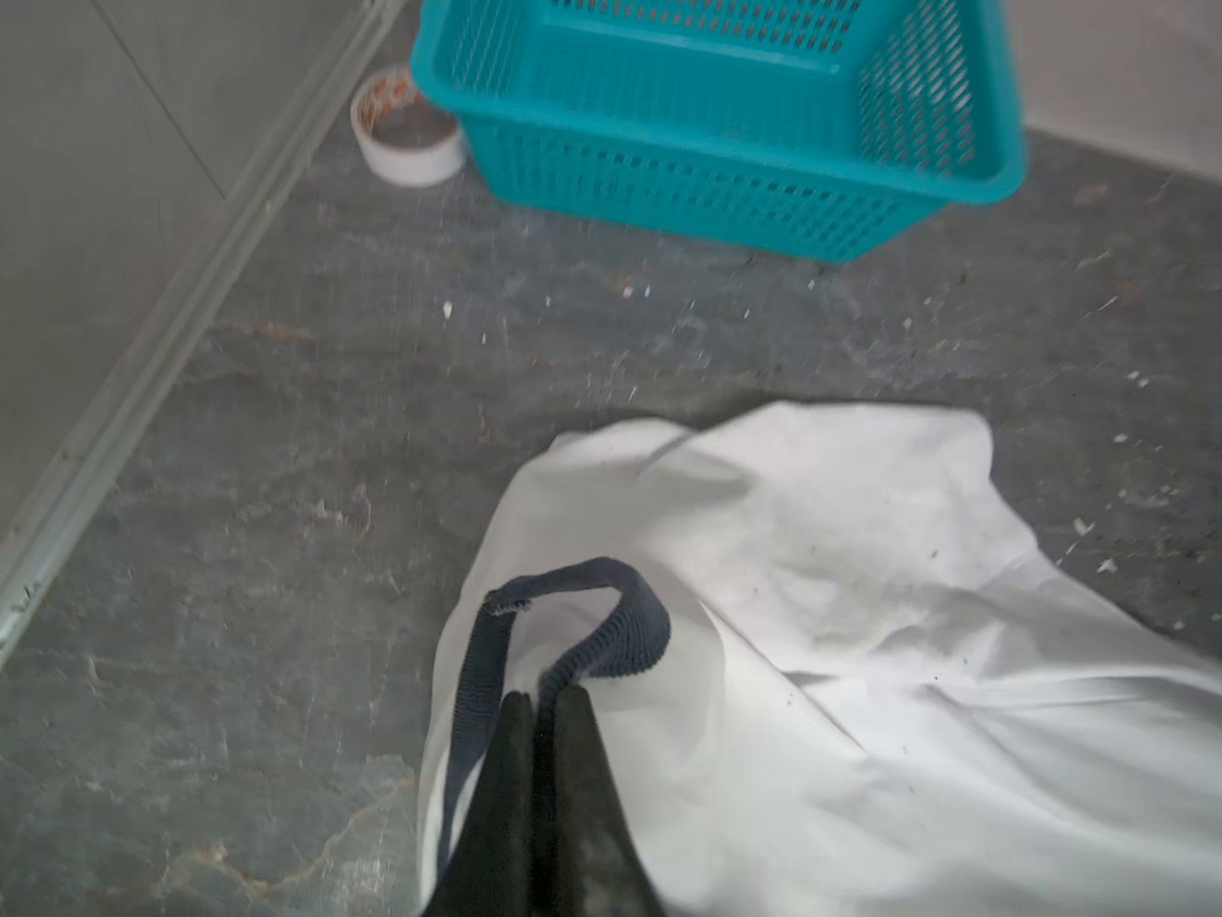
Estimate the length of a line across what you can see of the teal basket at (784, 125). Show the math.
Real size: about 32.7 cm
Edges: (465, 130), (1019, 130)
Size in the image = 1019 - 465 = 554 px
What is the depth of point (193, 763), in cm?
26.6
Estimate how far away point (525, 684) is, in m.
0.118
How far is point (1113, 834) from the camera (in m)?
0.246
